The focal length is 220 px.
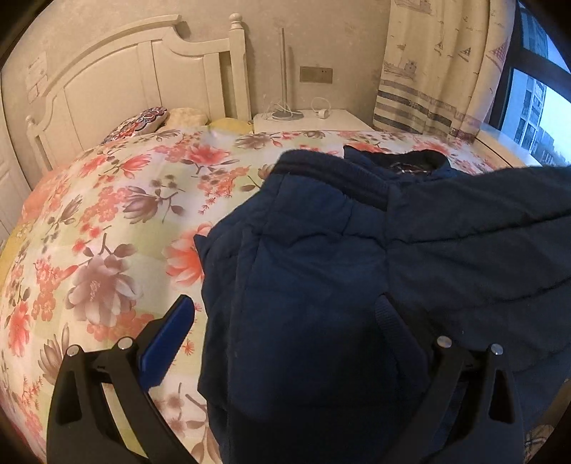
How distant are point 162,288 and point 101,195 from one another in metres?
0.16

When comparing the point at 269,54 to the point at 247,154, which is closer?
the point at 247,154

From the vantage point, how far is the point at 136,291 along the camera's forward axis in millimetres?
163

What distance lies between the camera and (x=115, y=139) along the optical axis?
1.969 ft

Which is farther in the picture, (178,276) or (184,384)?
(178,276)

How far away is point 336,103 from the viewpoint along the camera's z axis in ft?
3.34

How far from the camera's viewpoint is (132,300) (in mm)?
155

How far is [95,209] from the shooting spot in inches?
7.71

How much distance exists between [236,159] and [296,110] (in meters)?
0.86

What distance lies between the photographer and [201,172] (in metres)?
0.32

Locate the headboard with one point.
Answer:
(125,79)

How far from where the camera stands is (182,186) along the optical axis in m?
0.28

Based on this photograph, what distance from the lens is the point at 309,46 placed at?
77.7 cm

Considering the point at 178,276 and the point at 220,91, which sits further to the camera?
the point at 220,91

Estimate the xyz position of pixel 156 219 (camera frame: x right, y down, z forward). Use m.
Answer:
(-0.147, -0.018, 0.223)

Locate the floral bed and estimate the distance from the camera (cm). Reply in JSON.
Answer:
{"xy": [107, 214], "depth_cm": 19.5}

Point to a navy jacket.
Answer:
(321,250)

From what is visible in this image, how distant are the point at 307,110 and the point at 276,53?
353mm

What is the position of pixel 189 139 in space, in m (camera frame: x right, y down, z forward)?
(-0.178, -0.178, 0.358)

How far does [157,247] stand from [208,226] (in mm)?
65
